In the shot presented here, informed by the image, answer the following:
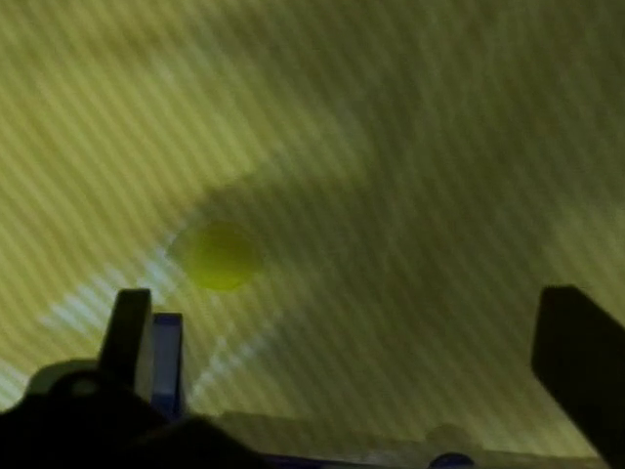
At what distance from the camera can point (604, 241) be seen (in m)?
0.32

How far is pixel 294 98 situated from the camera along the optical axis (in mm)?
307

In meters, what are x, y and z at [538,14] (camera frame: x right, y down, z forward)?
(0.090, -0.089, 0.302)

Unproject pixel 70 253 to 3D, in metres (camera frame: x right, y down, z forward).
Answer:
(-0.112, 0.009, 0.321)

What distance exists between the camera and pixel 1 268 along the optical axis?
32.1 centimetres

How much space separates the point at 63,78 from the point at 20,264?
0.292 feet

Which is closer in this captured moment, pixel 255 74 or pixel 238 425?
pixel 255 74

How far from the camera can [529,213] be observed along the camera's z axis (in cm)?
32.1

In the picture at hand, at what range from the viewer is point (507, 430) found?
34.3 centimetres

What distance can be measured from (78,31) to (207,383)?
173 millimetres

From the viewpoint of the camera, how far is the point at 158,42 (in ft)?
0.99

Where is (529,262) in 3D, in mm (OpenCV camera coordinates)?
(92, 12, 325)

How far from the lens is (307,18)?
0.984ft

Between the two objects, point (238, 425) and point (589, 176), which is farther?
point (238, 425)

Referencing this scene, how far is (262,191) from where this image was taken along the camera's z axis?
31.7 cm

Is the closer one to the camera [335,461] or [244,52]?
[244,52]

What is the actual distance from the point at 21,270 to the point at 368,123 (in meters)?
0.17

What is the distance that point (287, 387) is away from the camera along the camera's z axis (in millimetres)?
340

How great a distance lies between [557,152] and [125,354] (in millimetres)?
239

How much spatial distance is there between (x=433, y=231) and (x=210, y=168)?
0.332 ft

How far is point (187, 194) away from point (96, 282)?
61 mm
